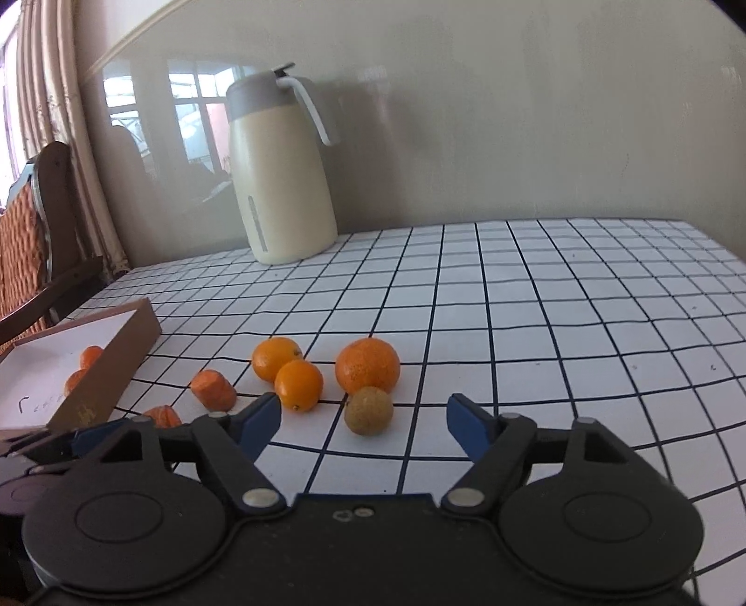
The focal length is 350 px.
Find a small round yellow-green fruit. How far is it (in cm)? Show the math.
Location: (369, 411)
Endpoints: (344, 411), (393, 411)
Span in pixels = 393 - 344 = 49 px
Physical span: about 2.6 cm
Distance = focal length * physical span / span in pixels = 350 * 2.6 / 49 = 18.6 cm
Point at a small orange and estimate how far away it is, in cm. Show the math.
Location: (299, 383)
Endpoints: (287, 407), (310, 362)
Span in pixels = sqrt((310 - 287)^2 + (407 - 362)^2) = 51 px
Physical span: about 3.1 cm
Distance = focal length * physical span / span in pixels = 350 * 3.1 / 51 = 21.3 cm
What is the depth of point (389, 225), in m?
0.545
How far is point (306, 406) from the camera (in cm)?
20.6
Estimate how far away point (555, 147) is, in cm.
41.4
